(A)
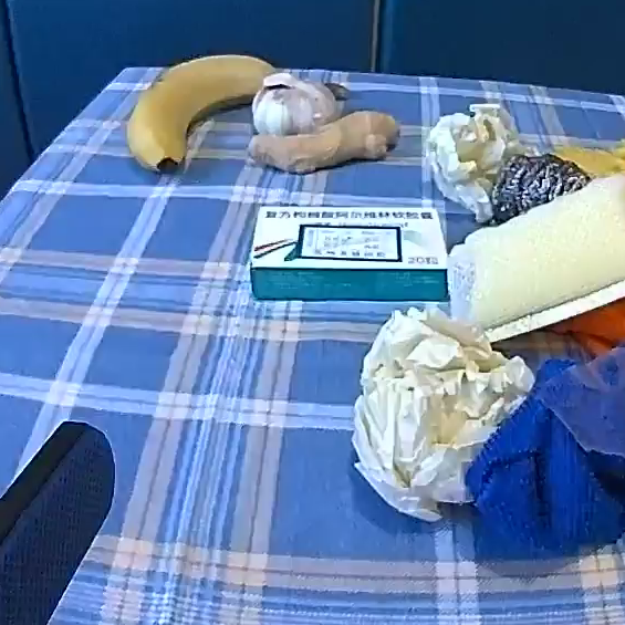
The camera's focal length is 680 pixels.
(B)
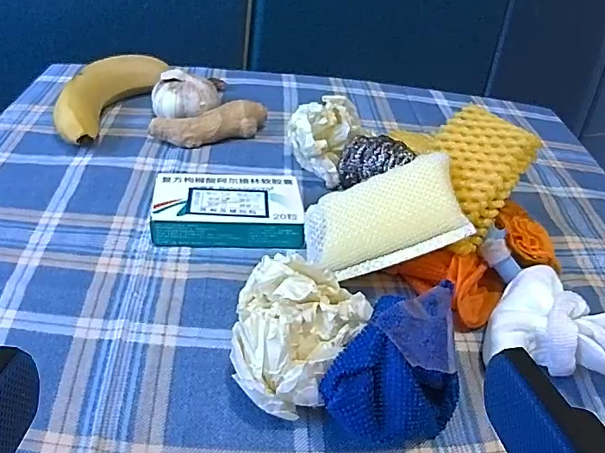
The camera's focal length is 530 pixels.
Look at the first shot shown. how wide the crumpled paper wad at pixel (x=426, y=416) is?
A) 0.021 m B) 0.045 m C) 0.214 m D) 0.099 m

B

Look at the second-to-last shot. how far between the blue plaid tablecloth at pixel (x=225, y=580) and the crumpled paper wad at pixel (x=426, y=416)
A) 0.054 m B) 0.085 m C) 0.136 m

B

